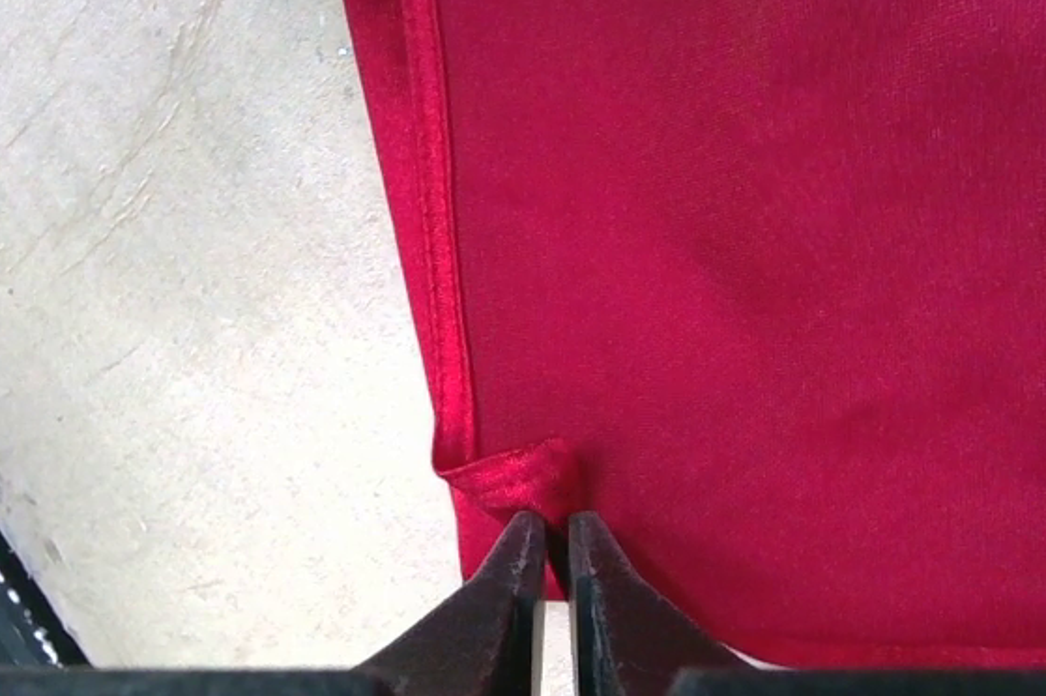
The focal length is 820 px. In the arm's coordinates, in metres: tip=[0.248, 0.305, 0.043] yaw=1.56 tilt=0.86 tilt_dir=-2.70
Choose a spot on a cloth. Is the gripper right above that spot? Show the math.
Cloth: at (871, 251)
Going straight down, the gripper lands at: (611, 500)
Error right in the image ≈ 0.049 m
Error up in the image ≈ 0.050 m
Image right, in the arm's axes = (cos(yaw), sin(yaw)) = (cos(1.56), sin(1.56)) = (0.011, 1.000)
Image up, in the arm's axes = (-sin(yaw), cos(yaw)) = (-1.000, 0.011)
Move = error right × image right + error up × image up = 0.049 × (0.011, 1.000) + 0.050 × (-1.000, 0.011) = (-0.049, 0.050) m
Target = tip + move = (0.248, 0.305) + (-0.049, 0.050) = (0.199, 0.355) m
Length of the move = √((-0.049)² + 0.050²) = 0.070 m
Lined up (within 0.02 m)? 0.070 ≥ 0.02, so no
